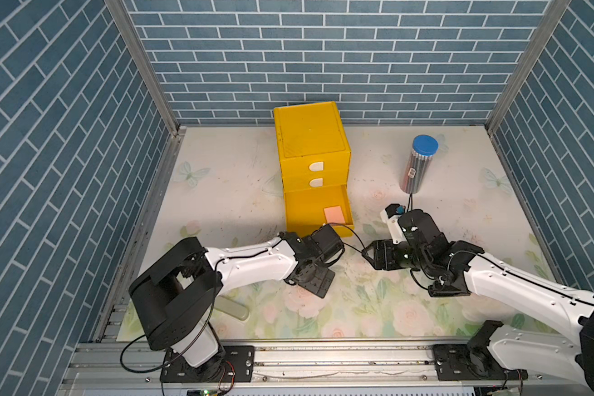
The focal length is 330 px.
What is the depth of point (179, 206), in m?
1.062
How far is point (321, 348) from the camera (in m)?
0.787
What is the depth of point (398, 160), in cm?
114.1
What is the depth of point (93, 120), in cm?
83.4
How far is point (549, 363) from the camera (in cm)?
53.1
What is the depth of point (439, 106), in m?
1.208
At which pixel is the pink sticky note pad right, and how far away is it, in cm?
(335, 214), 98.4 cm
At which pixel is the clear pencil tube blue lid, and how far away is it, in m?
(424, 146), 0.919 m
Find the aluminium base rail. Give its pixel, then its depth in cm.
(393, 380), 74.3 cm
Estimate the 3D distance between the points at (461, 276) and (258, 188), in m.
0.655
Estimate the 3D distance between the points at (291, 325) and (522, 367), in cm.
48.5
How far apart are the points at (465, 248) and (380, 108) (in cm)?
69.6
